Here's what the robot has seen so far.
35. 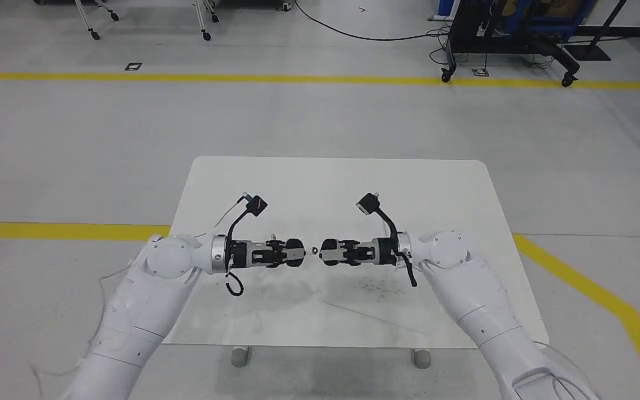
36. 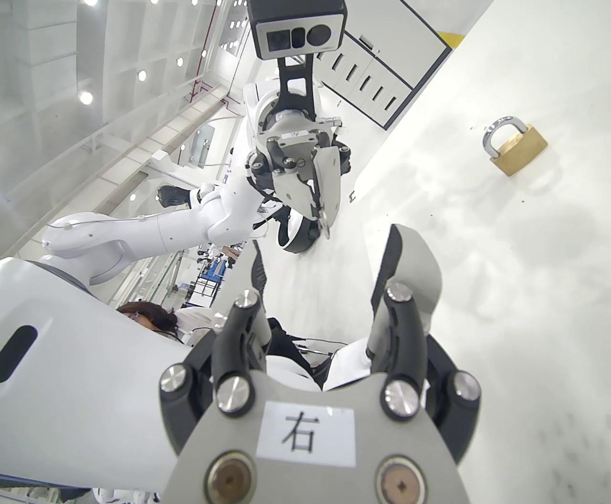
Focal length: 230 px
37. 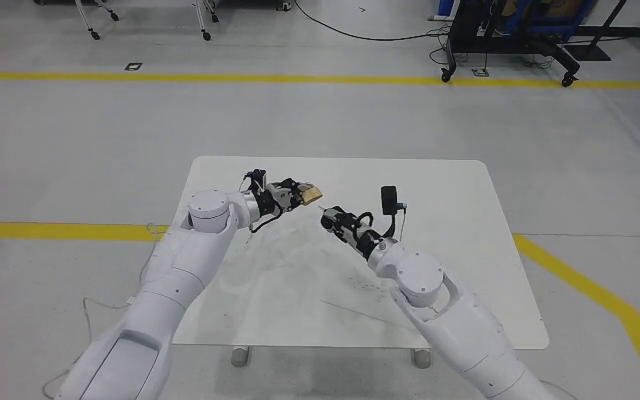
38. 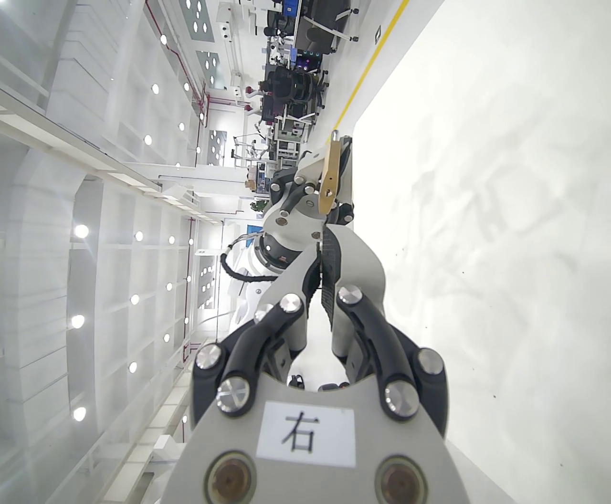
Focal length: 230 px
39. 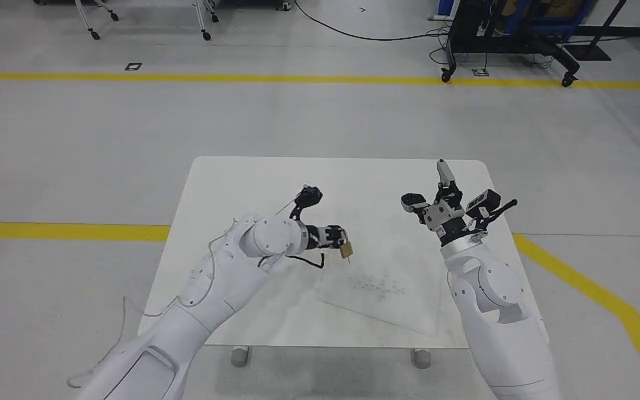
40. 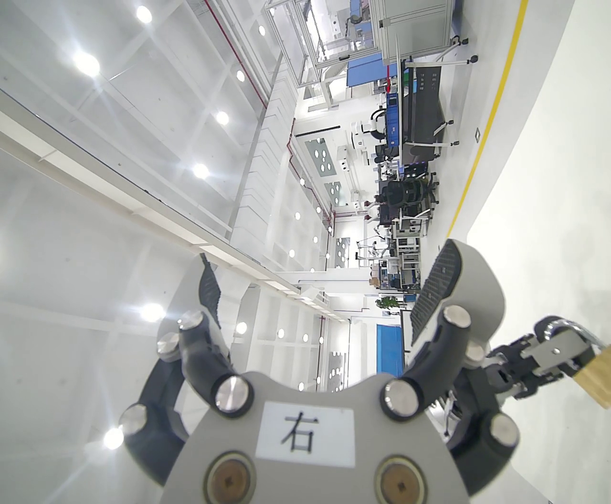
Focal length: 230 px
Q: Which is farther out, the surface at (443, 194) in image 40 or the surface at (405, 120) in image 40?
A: The surface at (443, 194) in image 40.
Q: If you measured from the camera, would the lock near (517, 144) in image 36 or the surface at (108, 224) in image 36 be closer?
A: The lock near (517, 144) in image 36.
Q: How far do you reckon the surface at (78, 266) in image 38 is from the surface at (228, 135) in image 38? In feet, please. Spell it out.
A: Sixteen feet.
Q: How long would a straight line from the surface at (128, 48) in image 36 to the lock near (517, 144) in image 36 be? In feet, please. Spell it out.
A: Seventeen feet.
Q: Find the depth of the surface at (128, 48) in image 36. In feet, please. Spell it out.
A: Eleven feet.
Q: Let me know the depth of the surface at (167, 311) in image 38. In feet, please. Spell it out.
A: Seventeen feet.
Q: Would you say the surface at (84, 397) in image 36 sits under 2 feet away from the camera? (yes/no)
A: Yes.
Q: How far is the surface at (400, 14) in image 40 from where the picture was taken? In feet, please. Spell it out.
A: Eight feet.
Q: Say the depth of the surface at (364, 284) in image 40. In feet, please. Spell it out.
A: Twenty feet.
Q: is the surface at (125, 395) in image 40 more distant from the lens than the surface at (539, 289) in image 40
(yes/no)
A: Yes.
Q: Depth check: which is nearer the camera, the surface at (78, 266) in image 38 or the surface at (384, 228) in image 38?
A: The surface at (384, 228) in image 38.
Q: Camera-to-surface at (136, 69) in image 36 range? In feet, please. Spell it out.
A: Twelve feet.
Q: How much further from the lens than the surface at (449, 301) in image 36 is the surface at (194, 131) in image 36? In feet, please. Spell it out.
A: Sixteen feet.
